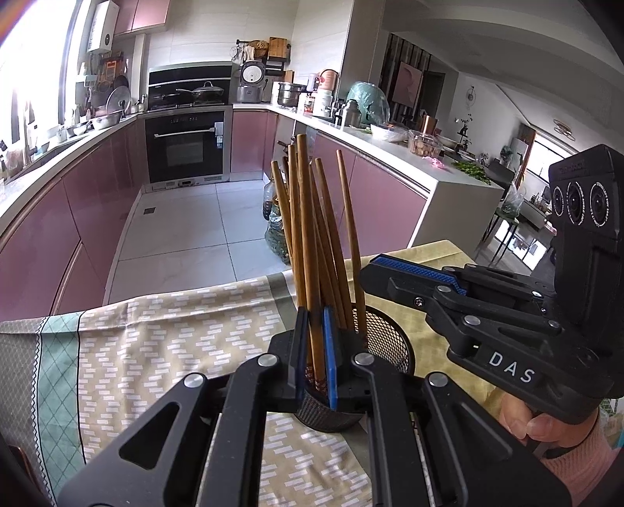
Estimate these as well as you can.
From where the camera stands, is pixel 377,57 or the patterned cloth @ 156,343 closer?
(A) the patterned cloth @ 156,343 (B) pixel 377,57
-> (A)
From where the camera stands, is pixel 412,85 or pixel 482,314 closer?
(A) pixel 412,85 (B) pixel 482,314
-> (B)
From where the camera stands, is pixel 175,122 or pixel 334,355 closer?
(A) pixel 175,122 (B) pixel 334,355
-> (B)
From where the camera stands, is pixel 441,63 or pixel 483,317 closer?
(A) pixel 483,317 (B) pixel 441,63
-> (A)
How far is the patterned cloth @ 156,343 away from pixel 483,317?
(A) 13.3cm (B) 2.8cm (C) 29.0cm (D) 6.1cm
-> (C)
